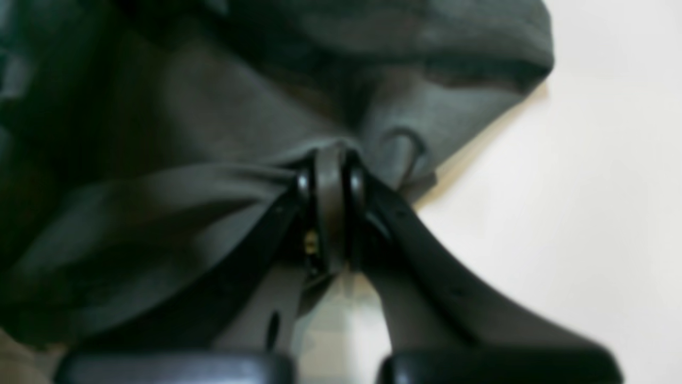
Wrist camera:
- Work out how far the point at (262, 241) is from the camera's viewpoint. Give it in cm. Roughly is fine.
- Close to 7 cm.
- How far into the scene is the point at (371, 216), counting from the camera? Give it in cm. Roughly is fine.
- The depth is 8 cm.
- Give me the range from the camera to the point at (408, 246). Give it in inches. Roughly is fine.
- Around 3 in.
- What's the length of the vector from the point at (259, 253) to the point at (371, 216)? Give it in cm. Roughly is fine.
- Looks like 3 cm.
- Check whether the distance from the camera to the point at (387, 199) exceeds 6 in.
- no
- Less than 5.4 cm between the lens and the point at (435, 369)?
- yes
